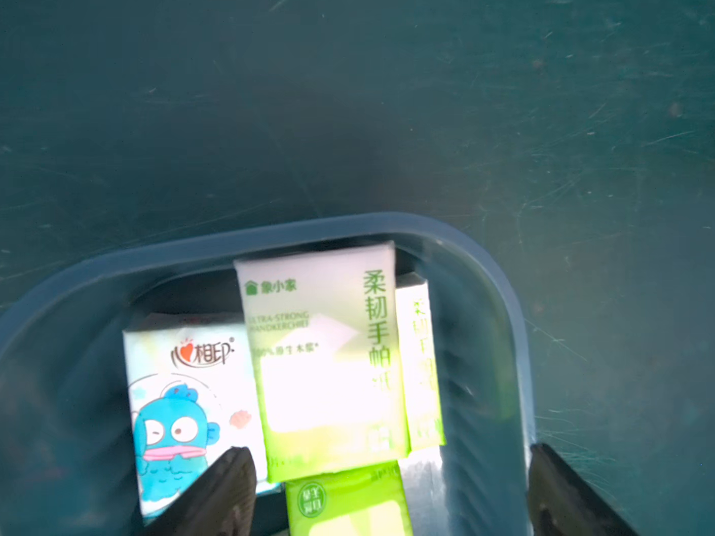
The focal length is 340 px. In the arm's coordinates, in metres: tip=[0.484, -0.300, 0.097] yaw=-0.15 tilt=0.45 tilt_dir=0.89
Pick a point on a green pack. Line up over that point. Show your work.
Green pack: pixel (323, 359)
Where the gripper would land: (375, 404)
Gap right in the picture ≈ -0.018 m
Gap up in the picture ≈ 0.016 m
Picture right, in the arm's axes = (cos(yaw), sin(yaw)) = (cos(-0.15), sin(-0.15)) = (0.989, -0.149)
Picture up, in the arm's axes = (-sin(yaw), cos(yaw)) = (0.149, 0.989)
Move = gap right * picture right + gap up * picture up = -0.018 * (0.989, -0.149) + 0.016 * (0.149, 0.989) = (-0.015, 0.019) m
Target = tip + move = (0.484, -0.300) + (-0.015, 0.019) = (0.469, -0.281) m
Length of the move = sqrt((-0.015)^2 + 0.019^2) = 0.024 m
Already lined up (within 0.02 m)? 0.024 >= 0.02, so no
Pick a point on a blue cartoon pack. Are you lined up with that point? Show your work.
Blue cartoon pack: pixel (180, 402)
Where the gripper would land: (375, 404)
Gap right in the picture ≈ -0.071 m
Gap up in the picture ≈ -0.007 m
Picture right, in the arm's axes = (cos(yaw), sin(yaw)) = (cos(-0.15), sin(-0.15)) = (0.989, -0.149)
Picture up, in the arm's axes = (-sin(yaw), cos(yaw)) = (0.149, 0.989)
Move = gap right * picture right + gap up * picture up = -0.071 * (0.989, -0.149) + (-0.007) * (0.149, 0.989) = (-0.071, 0.004) m
Target = tip + move = (0.484, -0.300) + (-0.071, 0.004) = (0.413, -0.296) m
Length of the move = sqrt((-0.071)^2 + 0.004^2) = 0.071 m
Lined up (within 0.02 m)? 0.071 >= 0.02, so no
